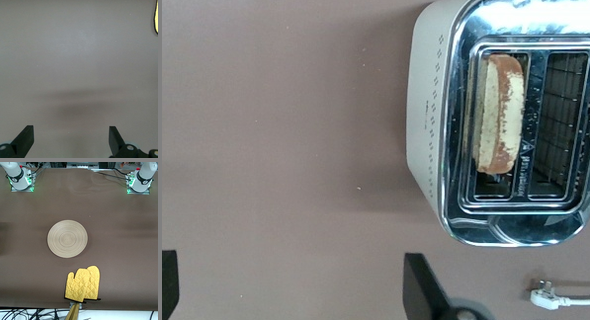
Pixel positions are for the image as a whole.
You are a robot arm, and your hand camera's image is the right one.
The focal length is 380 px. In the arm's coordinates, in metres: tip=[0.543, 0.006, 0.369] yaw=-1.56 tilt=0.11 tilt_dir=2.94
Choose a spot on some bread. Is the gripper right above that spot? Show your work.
Bread: pixel (500, 114)
Where the gripper would land: (315, 106)
Gap right in the image ≈ 0.168 m
Gap up in the image ≈ 0.026 m, after correcting for the viewing angle (in raw pixels, the point is below the landing spot)
Image right, in the arm's axes = (cos(yaw), sin(yaw)) = (cos(-1.56), sin(-1.56)) = (0.011, -1.000)
Image up, in the arm's axes = (-sin(yaw), cos(yaw)) = (1.000, 0.011)
Move = gap right × image right + gap up × image up = 0.168 × (0.011, -1.000) + 0.026 × (1.000, 0.011) = (0.028, -0.168) m
Goal = tip + move = (0.543, 0.006) + (0.028, -0.168) = (0.571, -0.162) m
Distance to move = √(0.028² + (-0.168)²) = 0.170 m
Lined up (within 0.02 m)? 0.170 ≥ 0.02, so no
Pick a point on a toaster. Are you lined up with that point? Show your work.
Toaster: pixel (431, 110)
Where the gripper would land: (315, 106)
Gap right in the image ≈ 0.121 m
Gap up in the image ≈ 0.019 m
Image right, in the arm's axes = (cos(yaw), sin(yaw)) = (cos(-1.56), sin(-1.56)) = (0.011, -1.000)
Image up, in the arm's axes = (-sin(yaw), cos(yaw)) = (1.000, 0.011)
Move = gap right × image right + gap up × image up = 0.121 × (0.011, -1.000) + 0.019 × (1.000, 0.011) = (0.020, -0.121) m
Goal = tip + move = (0.543, 0.006) + (0.020, -0.121) = (0.563, -0.115) m
Distance to move = √(0.020² + (-0.121)²) = 0.123 m
Lined up (within 0.02 m)? 0.123 ≥ 0.02, so no
